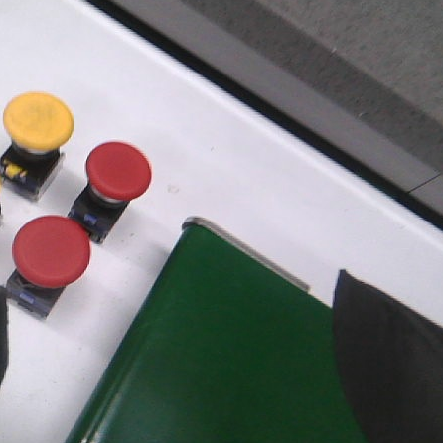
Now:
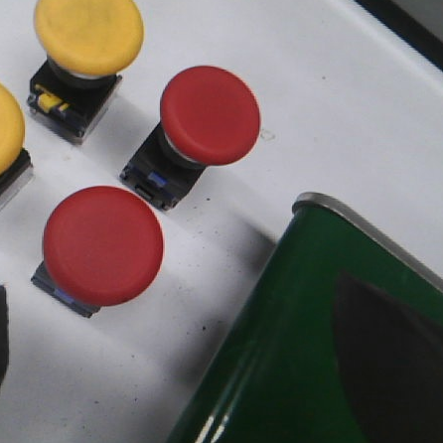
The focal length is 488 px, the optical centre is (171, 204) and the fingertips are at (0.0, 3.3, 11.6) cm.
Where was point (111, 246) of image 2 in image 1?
[57, 250]
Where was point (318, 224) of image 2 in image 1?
[195, 236]
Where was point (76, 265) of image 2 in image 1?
[35, 261]
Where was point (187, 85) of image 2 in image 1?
[101, 153]
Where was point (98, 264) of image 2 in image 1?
[49, 260]
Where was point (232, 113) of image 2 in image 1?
[132, 167]
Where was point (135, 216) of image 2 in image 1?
[72, 231]
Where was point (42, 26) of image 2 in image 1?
[8, 123]
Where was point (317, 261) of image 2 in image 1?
[194, 259]
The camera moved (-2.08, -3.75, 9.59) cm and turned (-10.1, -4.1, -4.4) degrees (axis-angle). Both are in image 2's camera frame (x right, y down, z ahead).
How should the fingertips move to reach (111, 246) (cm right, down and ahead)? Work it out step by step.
Match in image 1: (57, 250)
Lens distortion: small
Without the rotation = (57, 250) rotated by (10.1, 4.1, 4.4) degrees = (93, 156)
Shift in y = 156 - 246 = -90 px
Pixels from centre = 156 - 204 = -48 px
Depth = (focal length * move down - pixels from centre * move ahead) / shift = (488 * (-3.75) - (-48) * 9.59) / (-90) = (-1830 - (-460.32)) / (-90) = -1369.68 / (-90) = 15.2 cm
Right of the camera = (x - centre x) * depth / focal length = (111 - 171) * 15.2 / 488 = -1.9 cm
Down from the camera = (y - centre y) * depth / focal length = (246 - 204) * 15.2 / 488 = 1.3 cm
Offset = (right, down, depth) - fingertips = (-1.9, 1.3, 15.2) - (0.0, 3.3, 11.6) = (-1.9, -2.0, 3.6) cm
Between the fingers? no
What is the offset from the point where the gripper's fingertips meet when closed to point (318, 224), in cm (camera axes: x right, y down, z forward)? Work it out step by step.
Match in image 1: (195, 236)
Lens distortion: small
Without the rotation = (195, 236) rotated by (10.1, 4.1, 4.4) degrees = (231, 153)
Shift in x = 231 - 318 = -87 px
Pixels from centre = 231 - 171 = 60 px
Depth = (focal length * move right - pixels from centre * move ahead) / shift = (488 * (-2.08) - 60 * 9.59) / (-87) = (-1015.04 - 575.4) / (-87) = -1590.44 / (-87) = 18.3 cm
Right of the camera = (x - centre x) * depth / focal length = (318 - 171) * 18.3 / 488 = 5.5 cm
Down from the camera = (y - centre y) * depth / focal length = (224 - 204) * 18.3 / 488 = 0.8 cm
Offset = (right, down, depth) - fingertips = (5.5, 0.8, 18.3) - (0.0, 3.3, 11.6) = (5.5, -2.5, 6.7) cm
Between the fingers? no
